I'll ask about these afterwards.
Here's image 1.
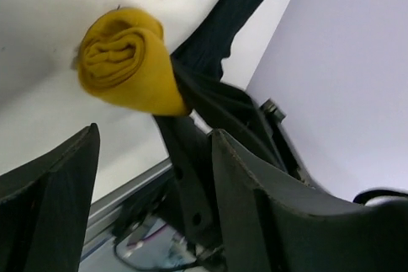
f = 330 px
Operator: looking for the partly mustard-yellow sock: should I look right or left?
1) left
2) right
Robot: 1)
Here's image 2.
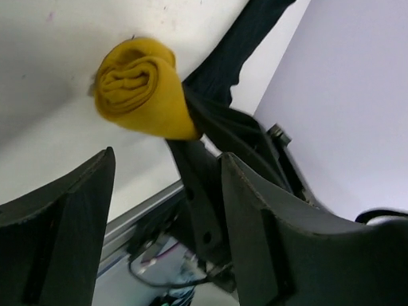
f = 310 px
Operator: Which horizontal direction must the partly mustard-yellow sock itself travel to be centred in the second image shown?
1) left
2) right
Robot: 2)
